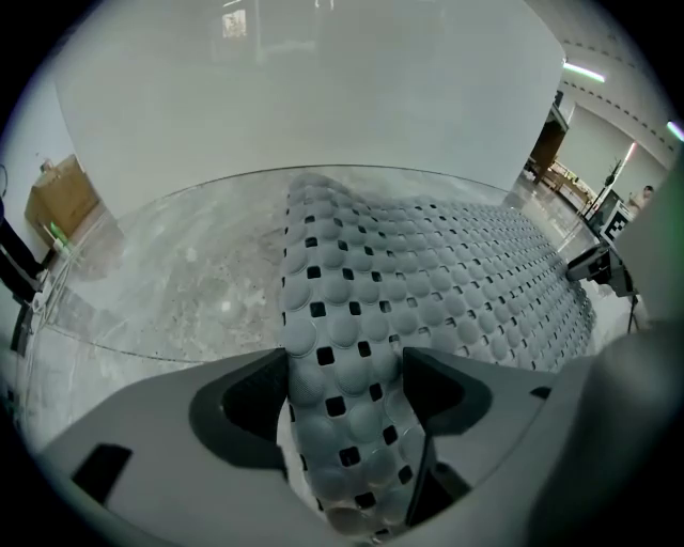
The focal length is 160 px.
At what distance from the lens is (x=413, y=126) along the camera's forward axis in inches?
11.94
